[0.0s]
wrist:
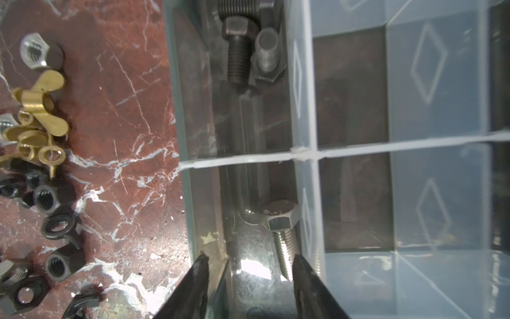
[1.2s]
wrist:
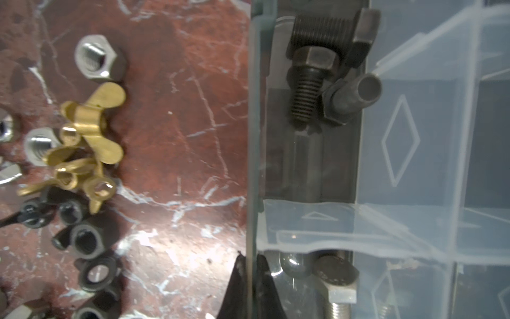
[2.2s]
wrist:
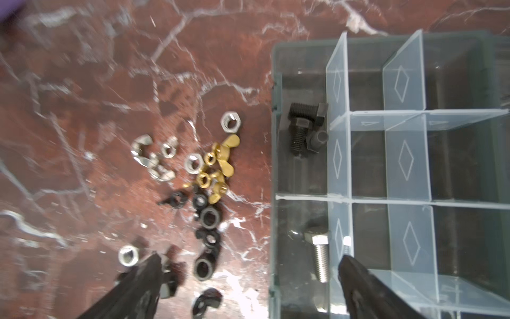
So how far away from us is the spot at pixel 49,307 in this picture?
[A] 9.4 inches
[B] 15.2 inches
[A] 9.4 inches
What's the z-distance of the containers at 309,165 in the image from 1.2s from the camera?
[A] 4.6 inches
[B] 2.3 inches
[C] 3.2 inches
[A] 4.6 inches
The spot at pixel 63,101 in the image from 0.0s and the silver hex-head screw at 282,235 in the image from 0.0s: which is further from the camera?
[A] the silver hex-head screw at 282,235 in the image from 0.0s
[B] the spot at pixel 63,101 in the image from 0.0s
[B] the spot at pixel 63,101 in the image from 0.0s
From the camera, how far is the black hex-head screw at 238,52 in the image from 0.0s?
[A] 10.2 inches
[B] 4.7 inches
[B] 4.7 inches
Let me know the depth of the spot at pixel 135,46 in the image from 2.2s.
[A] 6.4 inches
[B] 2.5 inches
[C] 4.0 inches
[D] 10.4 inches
[D] 10.4 inches
